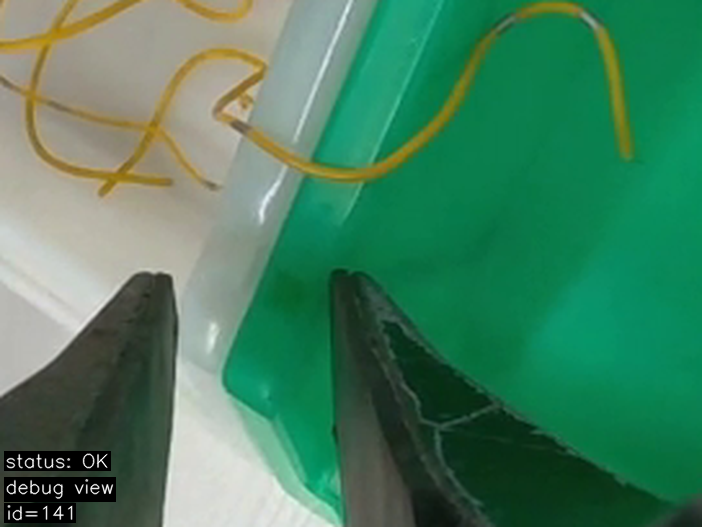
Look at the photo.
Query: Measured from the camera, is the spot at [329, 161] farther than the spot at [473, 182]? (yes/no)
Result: No
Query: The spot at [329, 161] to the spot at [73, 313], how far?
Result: 3.7 inches
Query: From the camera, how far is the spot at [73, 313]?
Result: 8.7 inches
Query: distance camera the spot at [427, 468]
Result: 3.3 inches
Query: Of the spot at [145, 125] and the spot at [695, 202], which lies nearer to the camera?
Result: The spot at [695, 202]
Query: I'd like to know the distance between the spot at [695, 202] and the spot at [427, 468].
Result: 5.2 inches
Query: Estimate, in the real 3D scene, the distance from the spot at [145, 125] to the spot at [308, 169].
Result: 4.5 inches
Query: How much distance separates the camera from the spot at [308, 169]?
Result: 5.7 inches
